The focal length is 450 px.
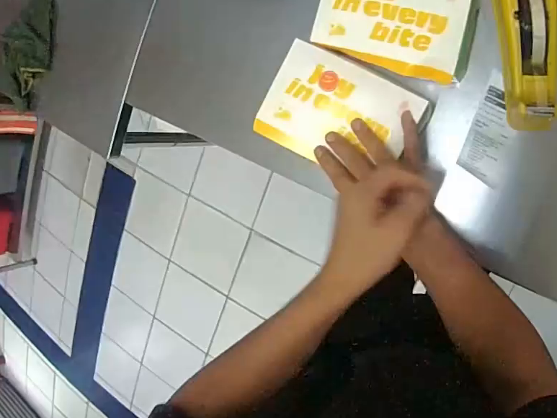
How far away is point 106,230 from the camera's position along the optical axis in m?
1.892

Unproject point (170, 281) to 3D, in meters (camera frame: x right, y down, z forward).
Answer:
(-0.440, 0.302, 1.778)

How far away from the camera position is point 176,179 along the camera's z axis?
1.689m

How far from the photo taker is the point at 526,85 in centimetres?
40.0

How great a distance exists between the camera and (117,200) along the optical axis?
6.041 feet

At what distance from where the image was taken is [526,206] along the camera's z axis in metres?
0.465

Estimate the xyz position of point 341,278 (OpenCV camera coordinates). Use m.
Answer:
(0.053, 0.060, 0.373)

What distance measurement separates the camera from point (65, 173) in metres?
1.903

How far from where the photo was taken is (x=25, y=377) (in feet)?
8.113

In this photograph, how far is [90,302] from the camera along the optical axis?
6.665 ft

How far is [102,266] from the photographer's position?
6.437 ft
